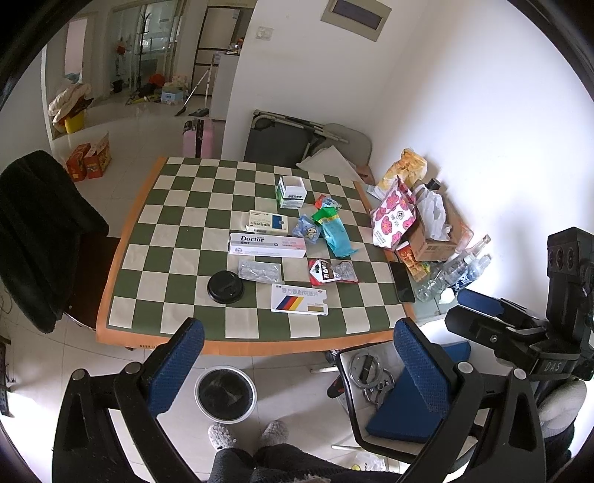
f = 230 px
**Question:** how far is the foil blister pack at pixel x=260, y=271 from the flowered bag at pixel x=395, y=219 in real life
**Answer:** 49.3 centimetres

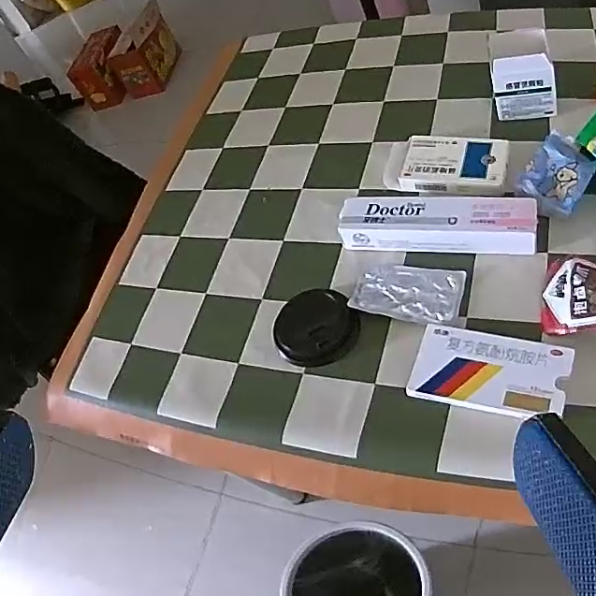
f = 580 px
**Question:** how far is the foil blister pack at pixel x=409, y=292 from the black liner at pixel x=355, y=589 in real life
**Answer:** 62.1 centimetres

